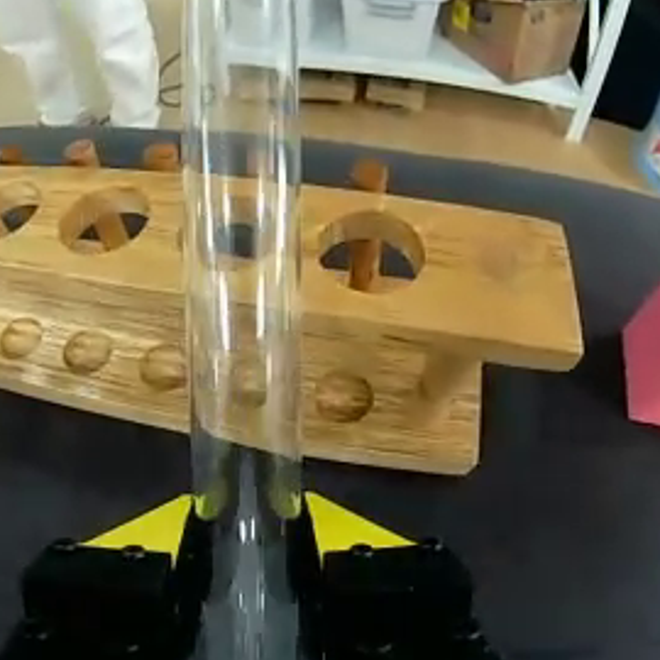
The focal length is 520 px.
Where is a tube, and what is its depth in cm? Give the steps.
Pixel: (238, 123)
Edge pixels: (189, 325), (299, 325)
Size in the image = 299 - 189 = 110 px
Real size ~ 1.9 cm
Depth = focal length * real size / size in the image = 520 * 1.9 / 110 = 9.0 cm
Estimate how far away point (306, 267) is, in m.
0.10
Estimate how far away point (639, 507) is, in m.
0.14
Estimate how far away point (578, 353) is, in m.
0.09
